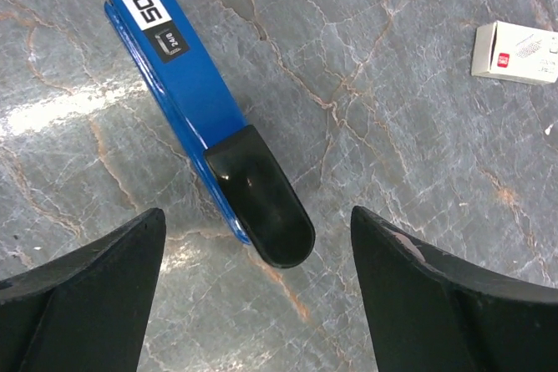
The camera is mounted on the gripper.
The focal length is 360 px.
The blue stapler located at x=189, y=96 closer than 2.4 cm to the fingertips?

No

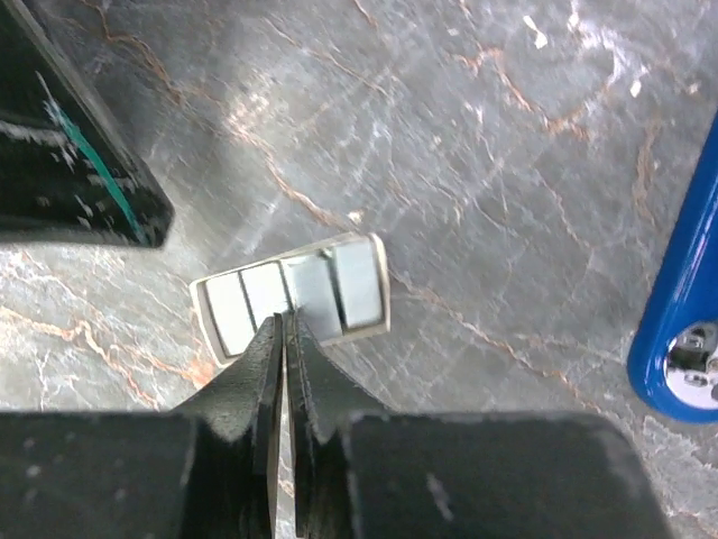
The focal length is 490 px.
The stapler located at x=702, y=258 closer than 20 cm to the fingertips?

Yes

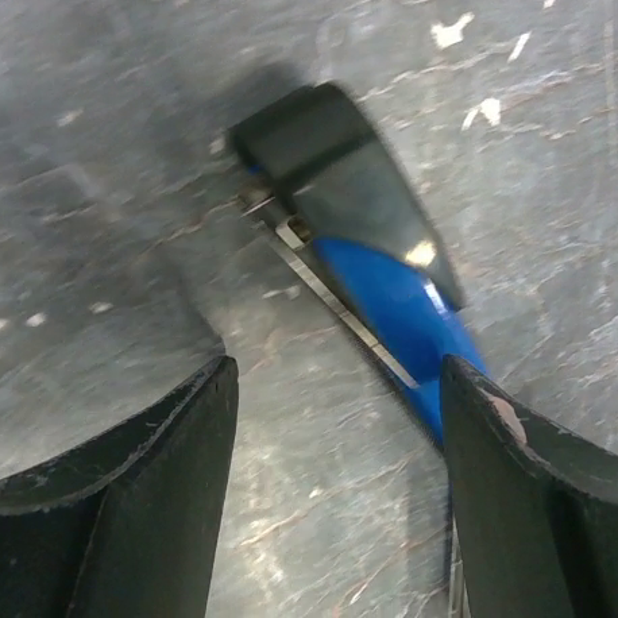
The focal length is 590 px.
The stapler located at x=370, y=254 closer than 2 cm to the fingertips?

No

